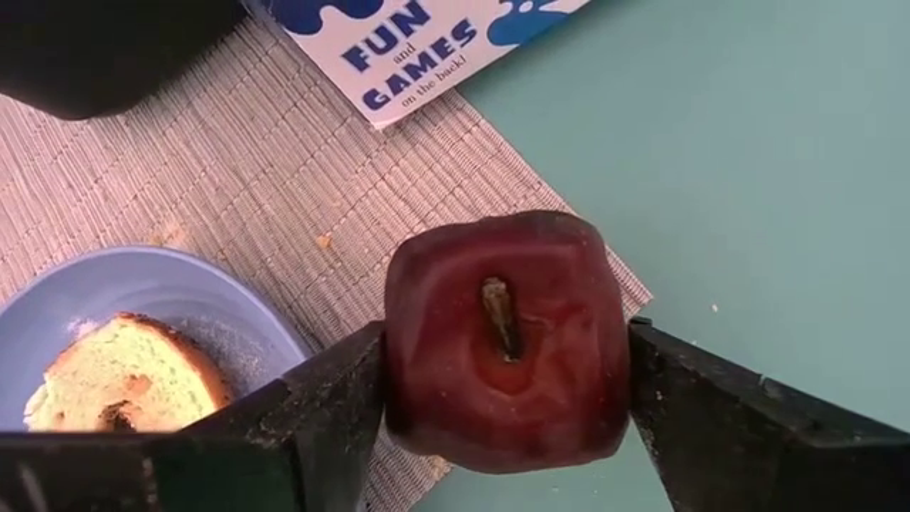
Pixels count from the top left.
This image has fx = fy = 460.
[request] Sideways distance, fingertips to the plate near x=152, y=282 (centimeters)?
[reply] left 13.1 centimeters
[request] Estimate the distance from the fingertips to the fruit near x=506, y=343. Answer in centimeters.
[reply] 2.1 centimeters
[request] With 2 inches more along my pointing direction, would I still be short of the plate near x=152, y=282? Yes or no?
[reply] yes
